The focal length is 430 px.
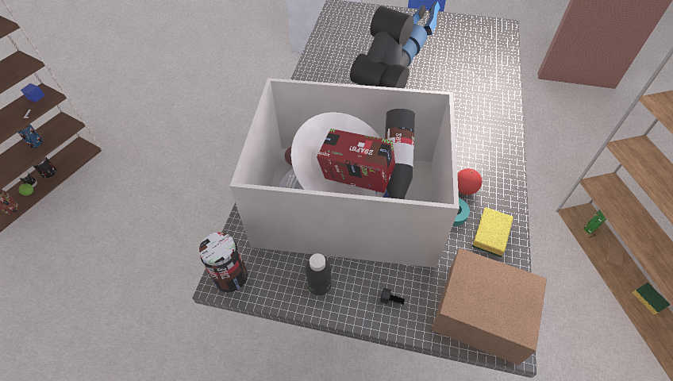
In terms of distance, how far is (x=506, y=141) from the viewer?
43.87 inches

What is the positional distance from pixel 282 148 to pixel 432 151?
0.378 m

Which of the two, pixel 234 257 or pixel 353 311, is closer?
pixel 234 257

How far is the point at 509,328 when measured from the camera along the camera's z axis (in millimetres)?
733

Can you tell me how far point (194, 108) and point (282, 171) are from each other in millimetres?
1705

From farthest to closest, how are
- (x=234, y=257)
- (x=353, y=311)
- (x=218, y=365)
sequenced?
1. (x=218, y=365)
2. (x=353, y=311)
3. (x=234, y=257)

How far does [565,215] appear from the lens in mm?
2049

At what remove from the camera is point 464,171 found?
3.238 ft

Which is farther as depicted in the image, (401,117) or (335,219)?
(401,117)

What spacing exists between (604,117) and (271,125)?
2272 millimetres

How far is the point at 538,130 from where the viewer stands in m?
2.408

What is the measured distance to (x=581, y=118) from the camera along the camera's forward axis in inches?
96.91

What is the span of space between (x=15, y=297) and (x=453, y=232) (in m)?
1.903

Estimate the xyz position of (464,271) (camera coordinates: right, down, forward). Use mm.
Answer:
(239, 150, 798)

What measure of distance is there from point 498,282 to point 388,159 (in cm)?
30.3

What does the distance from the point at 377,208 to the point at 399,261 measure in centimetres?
19.6

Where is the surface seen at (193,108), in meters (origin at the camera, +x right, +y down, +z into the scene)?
(-0.853, -0.489, 2.545)

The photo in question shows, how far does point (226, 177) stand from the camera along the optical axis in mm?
2226

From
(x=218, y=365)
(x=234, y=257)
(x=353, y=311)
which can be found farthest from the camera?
(x=218, y=365)

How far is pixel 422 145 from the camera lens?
3.376ft

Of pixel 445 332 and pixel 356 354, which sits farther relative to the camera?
pixel 356 354

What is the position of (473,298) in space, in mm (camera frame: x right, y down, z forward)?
(245, 193, 766)

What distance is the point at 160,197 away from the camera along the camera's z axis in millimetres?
2153
